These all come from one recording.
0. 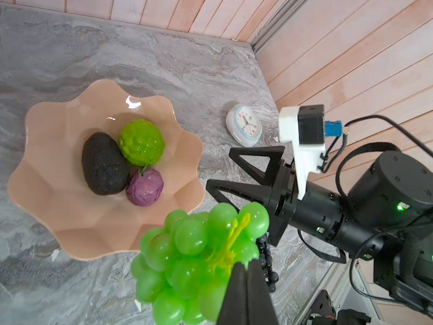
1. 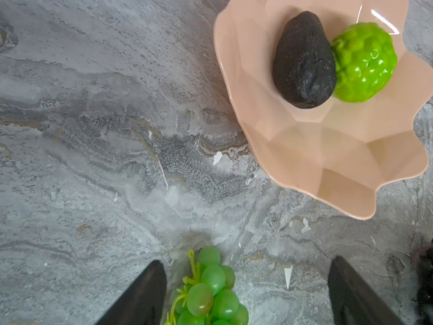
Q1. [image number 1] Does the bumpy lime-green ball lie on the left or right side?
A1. right

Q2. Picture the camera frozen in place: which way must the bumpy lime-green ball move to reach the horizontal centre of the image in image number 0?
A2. right

